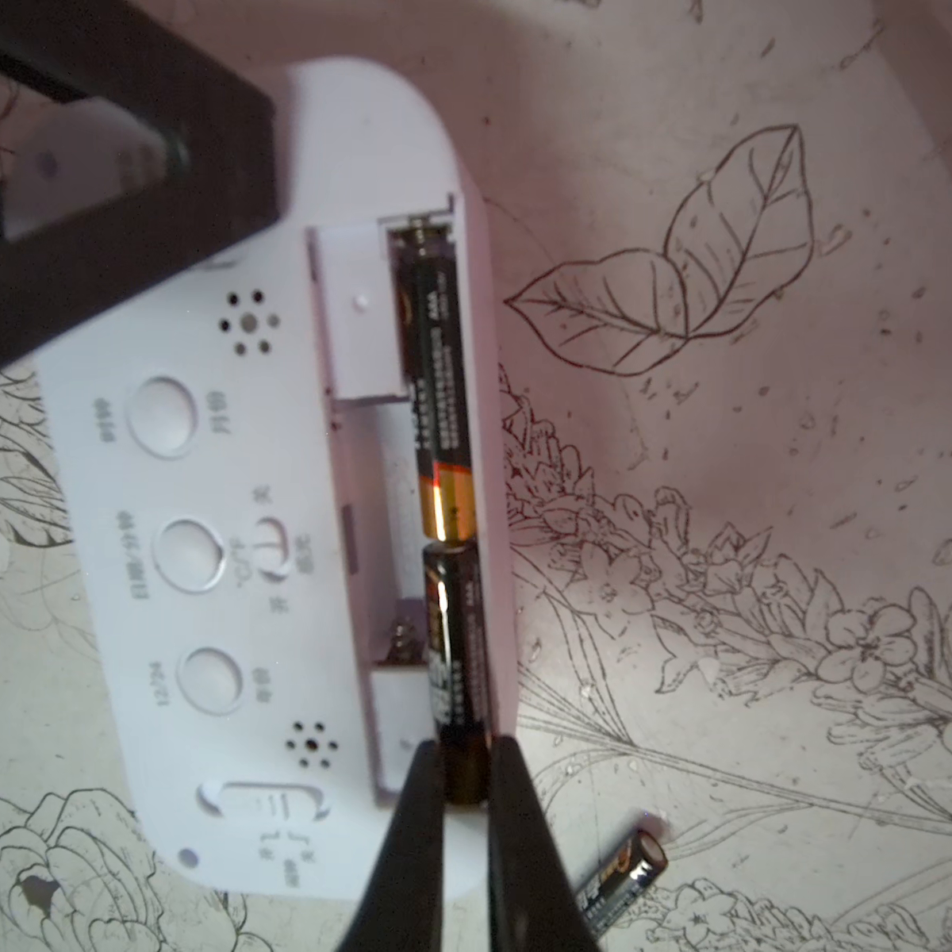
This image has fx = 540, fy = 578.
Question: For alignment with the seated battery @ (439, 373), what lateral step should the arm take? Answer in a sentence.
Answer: For the fingers to line up with the seated battery @ (439, 373), the hand should shift 0.5 cm to the left.

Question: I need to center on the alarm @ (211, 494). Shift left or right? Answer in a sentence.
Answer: To grasp the alarm @ (211, 494), the jaws have to slide left.

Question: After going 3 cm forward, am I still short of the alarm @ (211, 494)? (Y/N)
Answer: N

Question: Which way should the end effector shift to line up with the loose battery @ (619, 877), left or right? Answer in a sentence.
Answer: To center on the loose battery @ (619, 877), the arm must translate right.

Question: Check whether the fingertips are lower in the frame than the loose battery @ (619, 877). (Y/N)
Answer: N.

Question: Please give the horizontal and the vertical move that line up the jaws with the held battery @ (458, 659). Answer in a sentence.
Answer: Lining the jaws up with the held battery @ (458, 659) requires a translation of 0.2 cm to the left and 1.8 cm up.

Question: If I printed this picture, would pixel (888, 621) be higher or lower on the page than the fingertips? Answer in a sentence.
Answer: In the picture, pixel (888, 621) appears higher than the fingertips.

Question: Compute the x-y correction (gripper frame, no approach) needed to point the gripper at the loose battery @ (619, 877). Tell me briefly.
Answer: Go 4.0 cm to the right and 6.5 cm down.

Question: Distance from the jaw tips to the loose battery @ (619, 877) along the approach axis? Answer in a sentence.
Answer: The loose battery @ (619, 877) lies ahead of the gripper tips, along the gripper axis, by 1.9 cm.

